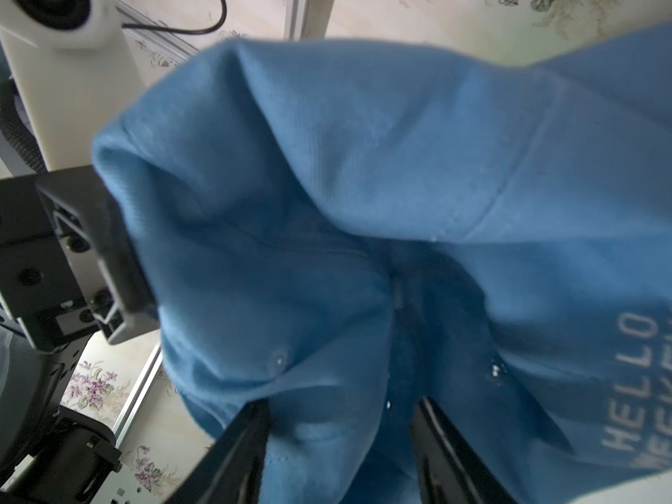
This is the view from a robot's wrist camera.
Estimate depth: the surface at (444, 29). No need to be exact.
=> approx. 42 cm
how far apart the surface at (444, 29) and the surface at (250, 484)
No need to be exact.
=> approx. 54 cm
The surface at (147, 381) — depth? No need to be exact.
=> approx. 66 cm
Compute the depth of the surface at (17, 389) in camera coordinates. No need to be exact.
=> approx. 23 cm
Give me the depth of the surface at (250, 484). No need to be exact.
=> approx. 8 cm
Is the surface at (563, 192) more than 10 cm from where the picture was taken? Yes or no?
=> no
